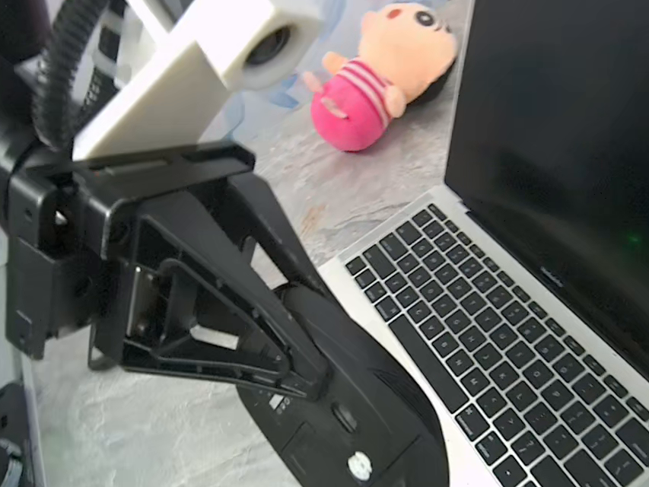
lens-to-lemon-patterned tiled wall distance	not in frame
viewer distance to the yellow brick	not found
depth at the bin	no bin visible
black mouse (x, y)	x=349, y=450
